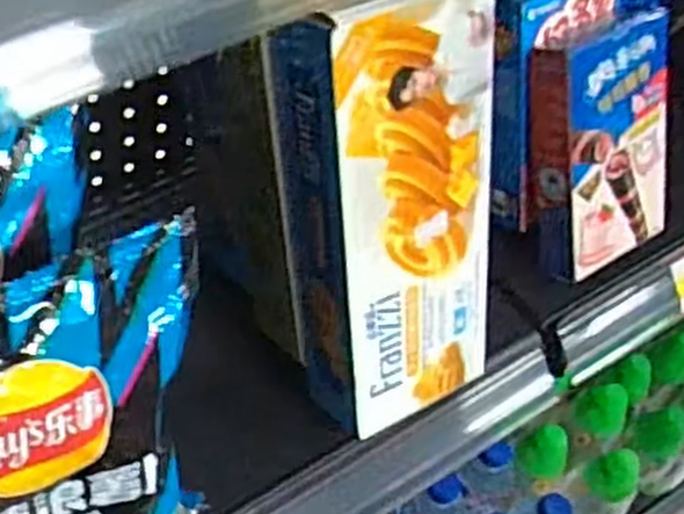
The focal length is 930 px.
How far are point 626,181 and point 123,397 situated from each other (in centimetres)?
38.2

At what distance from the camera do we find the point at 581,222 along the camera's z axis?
0.603 m

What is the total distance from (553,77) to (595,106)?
0.097 feet

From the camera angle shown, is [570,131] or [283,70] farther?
[570,131]

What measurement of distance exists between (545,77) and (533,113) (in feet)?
0.076

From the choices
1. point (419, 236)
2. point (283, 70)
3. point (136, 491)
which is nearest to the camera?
point (136, 491)

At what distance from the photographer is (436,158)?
45.7cm

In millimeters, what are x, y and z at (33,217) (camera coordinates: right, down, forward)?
(-132, -17, 385)

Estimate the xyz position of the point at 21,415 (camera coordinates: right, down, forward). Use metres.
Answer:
(-0.116, 0.058, 0.322)

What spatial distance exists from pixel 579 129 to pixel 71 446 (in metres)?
0.368

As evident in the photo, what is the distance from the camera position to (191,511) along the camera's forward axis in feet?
1.574

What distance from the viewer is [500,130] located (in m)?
0.603

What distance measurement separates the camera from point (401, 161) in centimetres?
44.4

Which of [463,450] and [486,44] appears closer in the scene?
[486,44]

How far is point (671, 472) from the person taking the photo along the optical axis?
107.7cm

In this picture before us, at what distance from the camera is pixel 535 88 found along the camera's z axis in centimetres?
58.9

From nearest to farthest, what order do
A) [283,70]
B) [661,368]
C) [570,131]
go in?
[283,70], [570,131], [661,368]

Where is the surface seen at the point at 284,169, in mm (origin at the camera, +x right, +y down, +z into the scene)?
(-29, -42, 460)

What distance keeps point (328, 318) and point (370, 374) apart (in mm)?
38

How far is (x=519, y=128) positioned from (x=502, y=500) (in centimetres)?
46.4

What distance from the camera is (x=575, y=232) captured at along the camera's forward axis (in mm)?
605

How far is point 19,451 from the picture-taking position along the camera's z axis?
0.323 metres

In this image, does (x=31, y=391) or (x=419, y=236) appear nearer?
(x=31, y=391)
